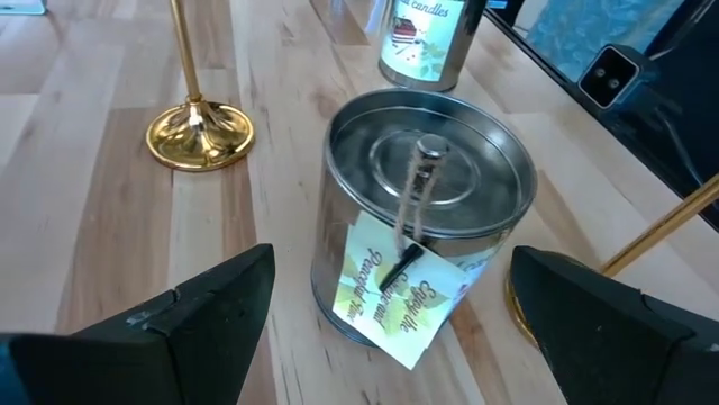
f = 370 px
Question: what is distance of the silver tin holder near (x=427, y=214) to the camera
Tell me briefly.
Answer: 4.3 inches.

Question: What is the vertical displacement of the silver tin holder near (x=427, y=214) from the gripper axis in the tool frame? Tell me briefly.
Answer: Estimate: 0.6 inches up.

